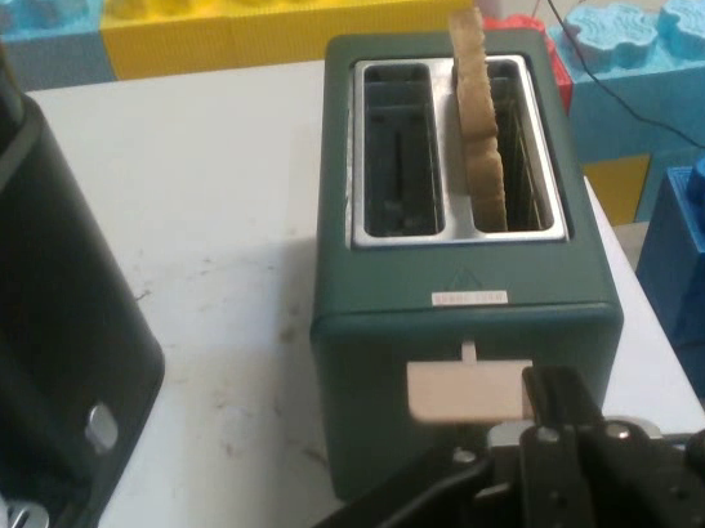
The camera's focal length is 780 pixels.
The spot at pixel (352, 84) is 15.6 cm above the table.
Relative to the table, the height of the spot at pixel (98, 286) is 9.5 cm.
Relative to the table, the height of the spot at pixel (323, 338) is 14.8 cm.
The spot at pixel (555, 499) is 28.2 cm above the table.
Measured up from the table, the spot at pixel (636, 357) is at 0.0 cm.
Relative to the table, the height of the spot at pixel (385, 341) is 14.7 cm.
